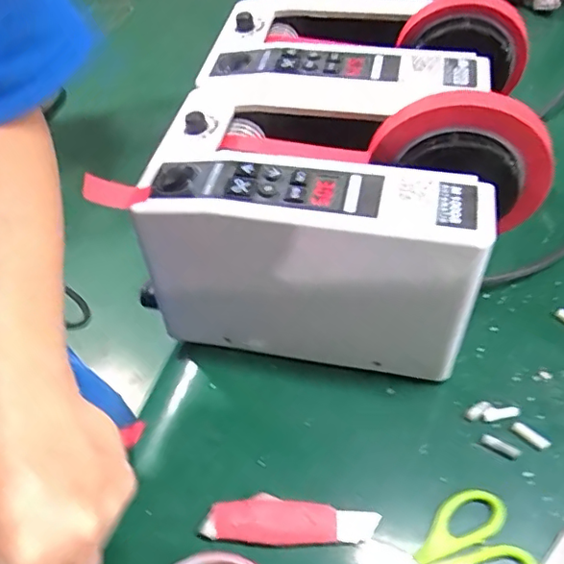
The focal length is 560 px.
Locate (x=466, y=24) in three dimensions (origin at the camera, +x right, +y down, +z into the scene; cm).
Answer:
(13.5, -18.8, 40.7)

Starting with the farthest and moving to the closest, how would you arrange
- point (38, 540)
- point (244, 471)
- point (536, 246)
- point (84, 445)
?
point (536, 246)
point (244, 471)
point (84, 445)
point (38, 540)

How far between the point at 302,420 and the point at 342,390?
0.036 meters

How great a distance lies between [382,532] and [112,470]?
0.182m

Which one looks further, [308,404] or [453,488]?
[308,404]

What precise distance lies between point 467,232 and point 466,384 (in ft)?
0.485

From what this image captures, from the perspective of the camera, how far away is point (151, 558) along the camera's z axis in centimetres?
33.9

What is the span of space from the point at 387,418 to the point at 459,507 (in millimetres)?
71

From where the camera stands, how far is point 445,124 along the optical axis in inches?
12.95

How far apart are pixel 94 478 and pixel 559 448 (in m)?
0.291

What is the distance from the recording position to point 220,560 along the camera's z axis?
320 mm

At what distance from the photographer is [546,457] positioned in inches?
14.18

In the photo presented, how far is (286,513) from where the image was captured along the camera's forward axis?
340 millimetres

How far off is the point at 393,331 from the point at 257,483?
13.3 cm

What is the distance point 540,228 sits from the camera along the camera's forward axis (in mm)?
493

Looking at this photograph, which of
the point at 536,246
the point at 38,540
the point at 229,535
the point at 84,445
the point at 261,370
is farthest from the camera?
the point at 536,246

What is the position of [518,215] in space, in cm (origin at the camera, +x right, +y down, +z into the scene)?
(15.4, -4.3, 36.2)

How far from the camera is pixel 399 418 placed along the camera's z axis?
1.262 ft

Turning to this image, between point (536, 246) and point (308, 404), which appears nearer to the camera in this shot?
point (308, 404)

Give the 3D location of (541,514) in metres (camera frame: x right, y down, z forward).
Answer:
(0.157, 0.141, 0.340)

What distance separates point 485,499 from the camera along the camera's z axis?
13.55 inches

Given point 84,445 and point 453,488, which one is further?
point 453,488

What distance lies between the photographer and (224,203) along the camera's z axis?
313mm
